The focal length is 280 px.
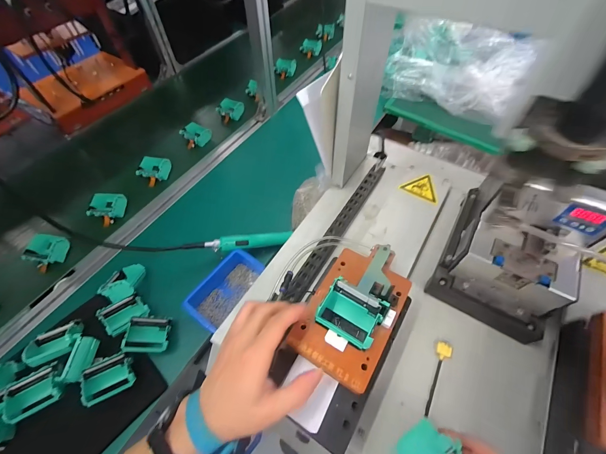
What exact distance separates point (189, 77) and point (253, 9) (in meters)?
0.554

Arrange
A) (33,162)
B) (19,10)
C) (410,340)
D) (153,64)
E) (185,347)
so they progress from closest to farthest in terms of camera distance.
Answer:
1. (410,340)
2. (185,347)
3. (19,10)
4. (33,162)
5. (153,64)

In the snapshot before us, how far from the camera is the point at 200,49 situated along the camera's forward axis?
1251 mm

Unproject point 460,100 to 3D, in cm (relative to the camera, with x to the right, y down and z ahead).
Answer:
(49.6, -39.8, 86.7)

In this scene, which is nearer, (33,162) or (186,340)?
(186,340)

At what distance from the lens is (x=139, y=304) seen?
1.753 ft

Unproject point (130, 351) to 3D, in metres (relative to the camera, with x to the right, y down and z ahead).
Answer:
(-0.290, 0.209, 0.463)

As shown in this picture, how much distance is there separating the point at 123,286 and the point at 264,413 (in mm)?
411

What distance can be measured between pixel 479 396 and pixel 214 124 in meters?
1.138

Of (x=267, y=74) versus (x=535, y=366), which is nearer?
(x=535, y=366)

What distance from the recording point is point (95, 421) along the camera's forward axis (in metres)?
0.453

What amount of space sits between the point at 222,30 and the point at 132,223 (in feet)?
3.476

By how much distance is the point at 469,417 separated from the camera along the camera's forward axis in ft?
1.131

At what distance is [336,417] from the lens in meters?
0.294

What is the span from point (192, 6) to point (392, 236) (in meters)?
1.282

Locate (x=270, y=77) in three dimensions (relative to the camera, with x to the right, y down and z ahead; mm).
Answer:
(-97, -438, 808)

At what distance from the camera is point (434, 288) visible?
42.1cm

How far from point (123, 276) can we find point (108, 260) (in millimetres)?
74

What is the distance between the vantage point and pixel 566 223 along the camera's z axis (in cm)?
33.7

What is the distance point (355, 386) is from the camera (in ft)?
0.954

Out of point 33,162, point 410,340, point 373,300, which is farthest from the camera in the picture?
point 33,162

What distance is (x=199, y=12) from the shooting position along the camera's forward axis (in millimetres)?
1161

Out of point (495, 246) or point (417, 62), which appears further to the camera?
point (417, 62)
